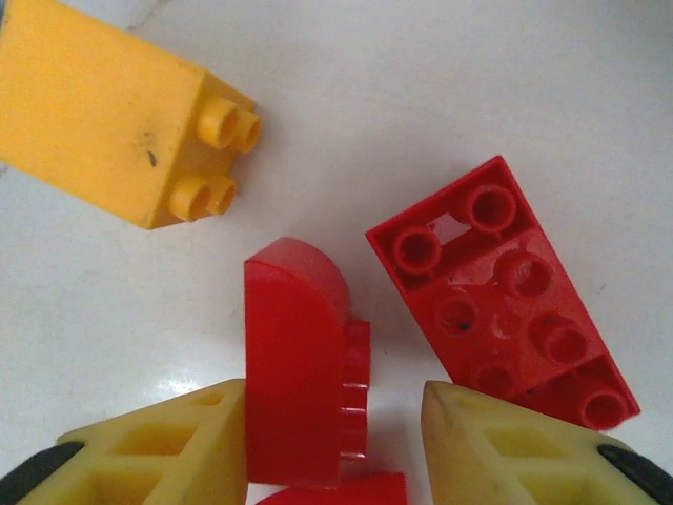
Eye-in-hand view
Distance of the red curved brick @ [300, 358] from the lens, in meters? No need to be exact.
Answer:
0.08 m
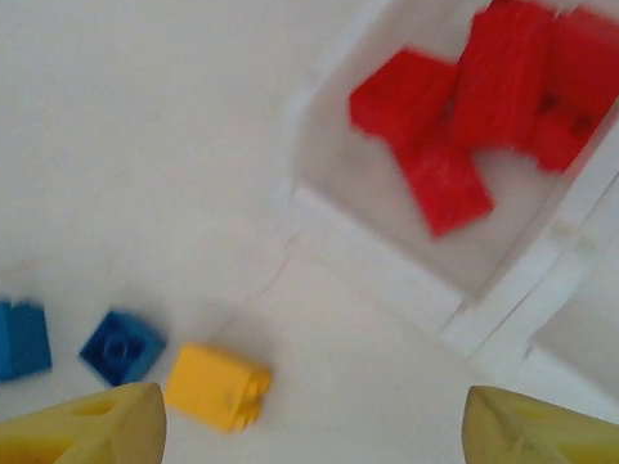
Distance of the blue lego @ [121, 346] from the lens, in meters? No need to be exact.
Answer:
0.27 m
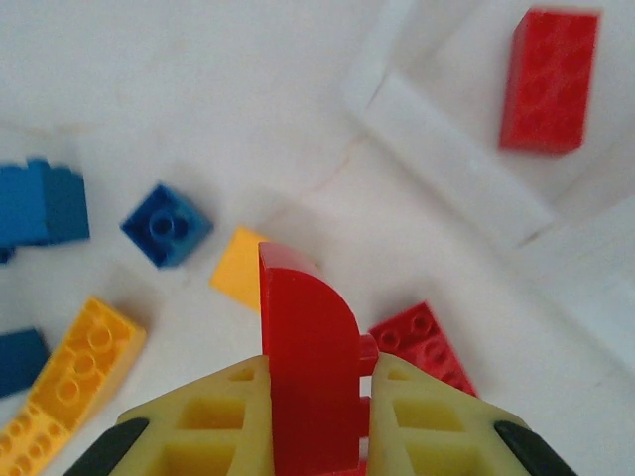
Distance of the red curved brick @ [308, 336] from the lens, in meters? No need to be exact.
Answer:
0.08 m
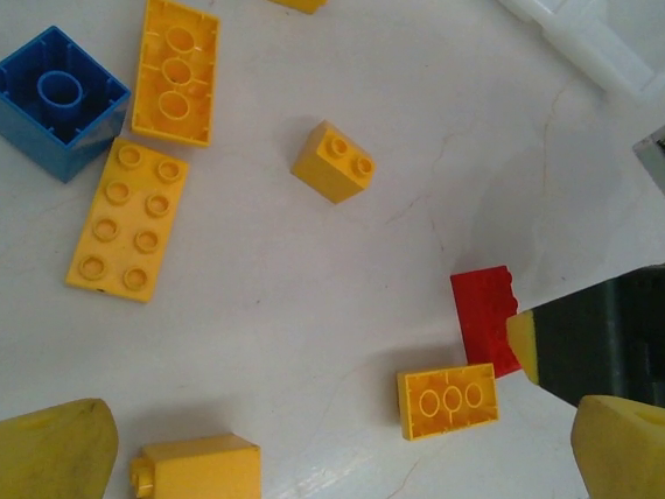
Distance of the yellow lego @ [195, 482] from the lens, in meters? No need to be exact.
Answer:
0.16 m
